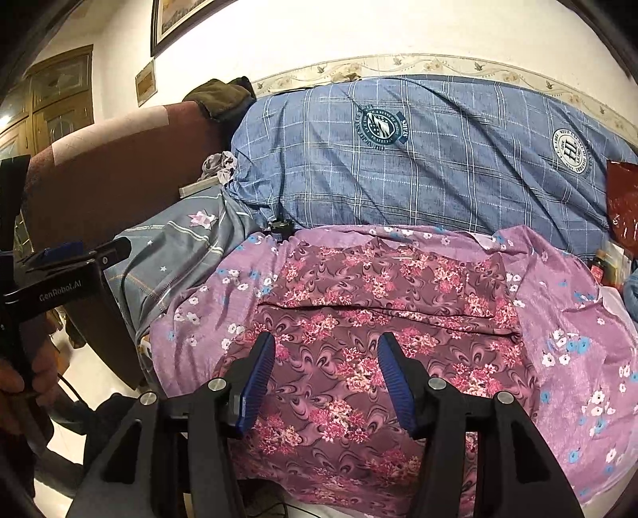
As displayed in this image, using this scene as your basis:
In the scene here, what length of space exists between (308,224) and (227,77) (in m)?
0.94

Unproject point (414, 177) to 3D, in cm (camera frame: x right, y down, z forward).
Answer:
(22.9, -23.6, 55.2)

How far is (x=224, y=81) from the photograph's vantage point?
0.87 m

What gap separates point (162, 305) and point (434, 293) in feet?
1.73

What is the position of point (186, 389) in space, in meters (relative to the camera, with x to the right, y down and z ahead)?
(-0.212, 0.183, 0.305)

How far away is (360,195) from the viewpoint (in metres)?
0.61

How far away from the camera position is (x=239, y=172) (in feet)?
2.46

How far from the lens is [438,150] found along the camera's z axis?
50.5cm

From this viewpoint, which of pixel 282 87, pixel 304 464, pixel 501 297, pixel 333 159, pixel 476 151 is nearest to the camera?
pixel 304 464

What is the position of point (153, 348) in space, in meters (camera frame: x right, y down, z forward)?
(-0.302, 0.137, 0.343)

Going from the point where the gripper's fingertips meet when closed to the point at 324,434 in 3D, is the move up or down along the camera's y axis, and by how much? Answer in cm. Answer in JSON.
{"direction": "down", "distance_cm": 15.2}

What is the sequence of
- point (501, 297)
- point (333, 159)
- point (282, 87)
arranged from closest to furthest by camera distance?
1. point (501, 297)
2. point (333, 159)
3. point (282, 87)

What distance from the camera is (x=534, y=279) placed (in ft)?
1.20

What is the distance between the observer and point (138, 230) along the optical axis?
543mm

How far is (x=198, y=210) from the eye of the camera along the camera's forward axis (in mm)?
654

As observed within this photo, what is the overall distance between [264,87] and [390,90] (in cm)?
64.3

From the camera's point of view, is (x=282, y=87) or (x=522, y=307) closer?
(x=522, y=307)

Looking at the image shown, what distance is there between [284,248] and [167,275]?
287mm

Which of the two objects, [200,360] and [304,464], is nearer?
[304,464]

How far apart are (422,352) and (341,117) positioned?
61.7 cm

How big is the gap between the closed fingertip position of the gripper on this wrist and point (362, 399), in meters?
0.18

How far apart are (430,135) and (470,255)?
1.023 feet

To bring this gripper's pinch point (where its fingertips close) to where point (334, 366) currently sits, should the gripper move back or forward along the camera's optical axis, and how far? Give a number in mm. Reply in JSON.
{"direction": "forward", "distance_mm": 170}

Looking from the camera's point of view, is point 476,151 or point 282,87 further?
point 282,87

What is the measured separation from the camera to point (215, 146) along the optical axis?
2.772 feet

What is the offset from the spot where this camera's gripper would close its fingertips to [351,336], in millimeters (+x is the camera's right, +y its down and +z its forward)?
(37, 53, 199)

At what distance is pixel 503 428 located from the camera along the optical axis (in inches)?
1.85
